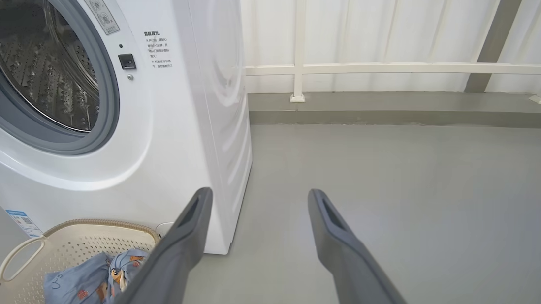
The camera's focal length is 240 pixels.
(1) From where this photo was taken, how far away is the spot at pixel column 377, row 56? Use a full sentence.
Solution: From the viewpoint of this photo, the spot at pixel column 377, row 56 is 1.126 metres away.
(2) The spot at pixel column 119, row 249: more than 0.98 metres from the lens or not?
Solution: no
(3) Is the spot at pixel column 427, row 292 in front of the spot at pixel column 312, row 82, as seen from the camera?
Solution: yes
(4) depth of the spot at pixel column 111, row 191
Use a full sentence.
Solution: In this image, the depth of the spot at pixel column 111, row 191 is roughly 0.457 metres.
(5) how far away is the spot at pixel column 94, row 197 from the camera in this shot
Use a full sentence.
Solution: In camera coordinates, the spot at pixel column 94, row 197 has a depth of 0.471 metres.
(6) Camera distance of the spot at pixel column 477, row 10? Use a full sentence.
Solution: The camera sees the spot at pixel column 477, row 10 at a depth of 0.987 metres.
(7) Between the spot at pixel column 377, row 56 and the spot at pixel column 119, row 249, what's the distance? Use a full sentence.
Solution: The Euclidean distance from the spot at pixel column 377, row 56 to the spot at pixel column 119, row 249 measures 1.204 metres.
